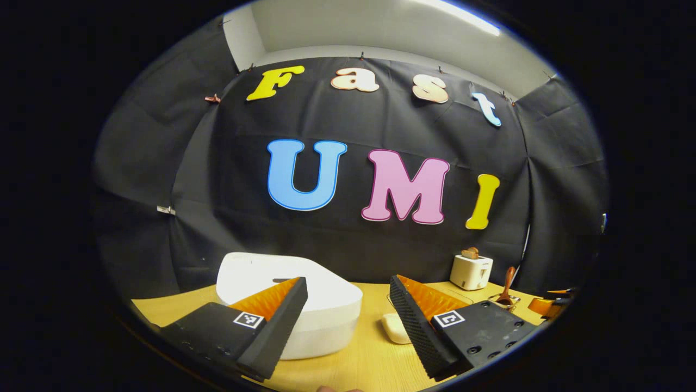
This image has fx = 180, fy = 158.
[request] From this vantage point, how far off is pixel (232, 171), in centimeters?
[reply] 64.1
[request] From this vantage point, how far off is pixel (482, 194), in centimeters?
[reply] 61.9
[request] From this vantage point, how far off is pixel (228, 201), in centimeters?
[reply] 64.8
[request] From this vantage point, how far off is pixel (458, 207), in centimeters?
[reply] 62.7
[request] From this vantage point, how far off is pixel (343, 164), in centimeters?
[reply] 65.0
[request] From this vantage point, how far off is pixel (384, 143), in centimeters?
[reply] 65.1
